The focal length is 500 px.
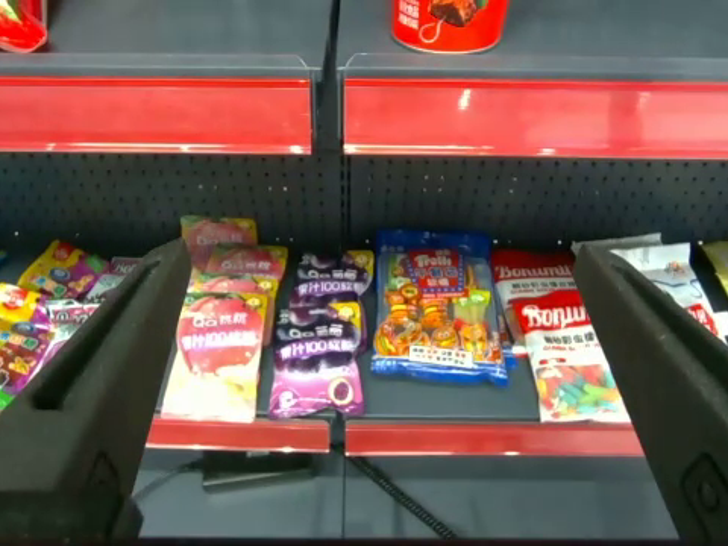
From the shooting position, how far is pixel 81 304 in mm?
631

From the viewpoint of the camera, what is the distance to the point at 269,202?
69.7 cm

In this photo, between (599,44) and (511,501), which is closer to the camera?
(599,44)

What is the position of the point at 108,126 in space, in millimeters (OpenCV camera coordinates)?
(-145, -82, 277)

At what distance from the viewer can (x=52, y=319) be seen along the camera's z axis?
2.042ft

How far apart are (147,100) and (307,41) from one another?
9.7 cm

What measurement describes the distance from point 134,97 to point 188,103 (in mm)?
31

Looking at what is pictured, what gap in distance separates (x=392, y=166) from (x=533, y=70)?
1.271 ft

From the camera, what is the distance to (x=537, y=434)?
57.4 cm

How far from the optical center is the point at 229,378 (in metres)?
0.58

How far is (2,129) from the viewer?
279mm

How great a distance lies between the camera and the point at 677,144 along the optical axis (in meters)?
0.28

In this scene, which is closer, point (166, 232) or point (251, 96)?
point (251, 96)

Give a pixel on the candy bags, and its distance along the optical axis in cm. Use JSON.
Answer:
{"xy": [319, 326], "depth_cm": 63.4}

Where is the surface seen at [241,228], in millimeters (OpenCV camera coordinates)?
(-181, -65, 728)

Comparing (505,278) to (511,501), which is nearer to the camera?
(505,278)

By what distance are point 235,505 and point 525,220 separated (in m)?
0.68

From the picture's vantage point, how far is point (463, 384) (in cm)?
59.3
